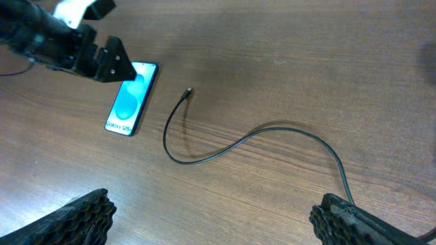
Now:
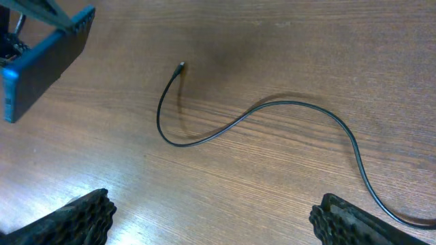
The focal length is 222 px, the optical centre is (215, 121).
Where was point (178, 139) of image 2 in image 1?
[181, 157]
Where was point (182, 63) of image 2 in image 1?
[189, 89]
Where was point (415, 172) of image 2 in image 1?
[393, 195]
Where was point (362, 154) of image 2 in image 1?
[348, 177]
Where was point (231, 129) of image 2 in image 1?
[232, 150]
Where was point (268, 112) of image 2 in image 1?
[265, 137]
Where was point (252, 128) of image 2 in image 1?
[251, 150]
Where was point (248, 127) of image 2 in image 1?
[247, 149]
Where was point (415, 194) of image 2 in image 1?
[393, 215]
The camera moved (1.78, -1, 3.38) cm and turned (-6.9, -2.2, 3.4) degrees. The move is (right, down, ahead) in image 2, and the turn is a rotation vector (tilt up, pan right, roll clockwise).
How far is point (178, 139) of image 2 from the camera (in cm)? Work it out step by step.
Match in image 1: (181, 157)
Lens distortion: small
Corrected for the turn = (181, 157) rotated by (6.9, 2.2, -3.4) degrees = (191, 132)
Shift in x = 191 - 178 = 13 px
Pixels from centre = 191 - 215 = -24 px
Depth = (focal length * move right - pixels from centre * move ahead) / shift = (222 * 1.78 - (-24) * 3.38) / 13 = (395.16 - (-81.12)) / 13 = 476.28 / 13 = 36.6 cm
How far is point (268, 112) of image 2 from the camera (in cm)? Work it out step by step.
Match in image 1: (265, 137)
Lens distortion: small
Corrected for the turn = (265, 137) rotated by (6.9, 2.2, -3.4) degrees = (274, 107)
Shift in x = 274 - 268 = 6 px, too small to triangulate
Depth by eye: about 31.1 cm
